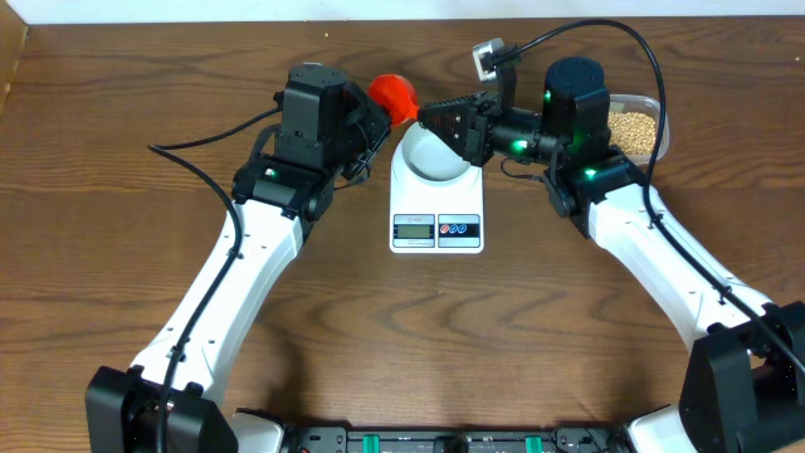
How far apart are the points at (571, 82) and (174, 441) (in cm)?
47.4
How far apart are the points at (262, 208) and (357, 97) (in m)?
0.20
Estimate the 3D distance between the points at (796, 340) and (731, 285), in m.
0.06
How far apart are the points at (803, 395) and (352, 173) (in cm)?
49.6
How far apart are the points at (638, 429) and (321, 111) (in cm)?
50.1
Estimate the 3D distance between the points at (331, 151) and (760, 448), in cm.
46.2
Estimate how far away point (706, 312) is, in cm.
44.9
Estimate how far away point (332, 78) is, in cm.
56.5
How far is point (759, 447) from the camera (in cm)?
44.1
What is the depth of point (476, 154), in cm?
65.6
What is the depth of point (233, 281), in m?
0.47
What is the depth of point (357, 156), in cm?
65.9
